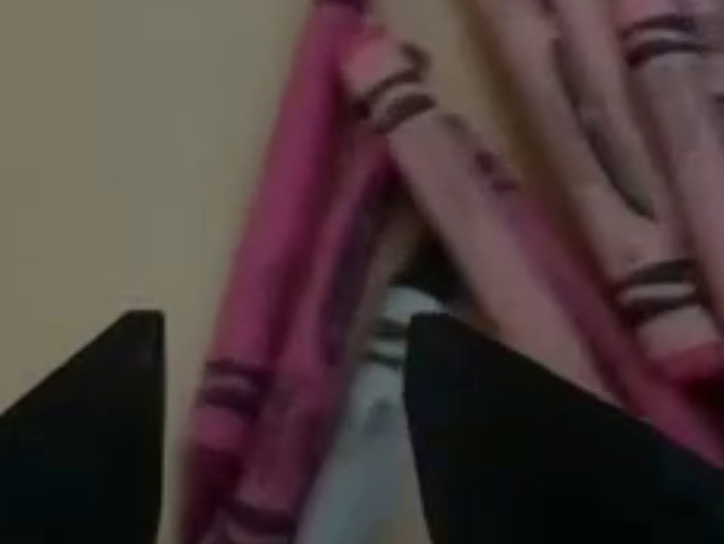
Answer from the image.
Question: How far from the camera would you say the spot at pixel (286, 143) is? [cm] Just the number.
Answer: 14.4

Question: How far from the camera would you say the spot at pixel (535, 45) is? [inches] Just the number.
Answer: 5.9

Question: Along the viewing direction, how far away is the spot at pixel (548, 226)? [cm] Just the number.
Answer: 14.5

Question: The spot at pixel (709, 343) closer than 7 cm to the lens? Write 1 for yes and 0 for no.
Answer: 0

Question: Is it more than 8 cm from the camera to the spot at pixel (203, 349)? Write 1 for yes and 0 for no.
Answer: 1

